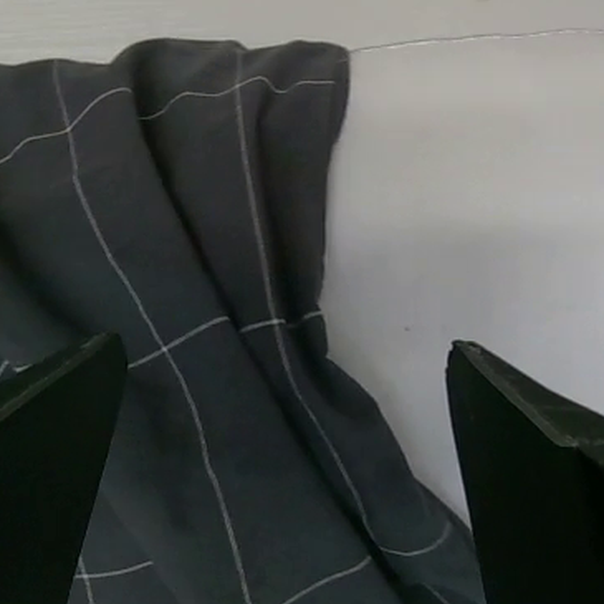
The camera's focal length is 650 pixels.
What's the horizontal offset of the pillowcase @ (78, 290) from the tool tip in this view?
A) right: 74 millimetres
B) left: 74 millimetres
B
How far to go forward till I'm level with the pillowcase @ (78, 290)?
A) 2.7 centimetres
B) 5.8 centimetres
B
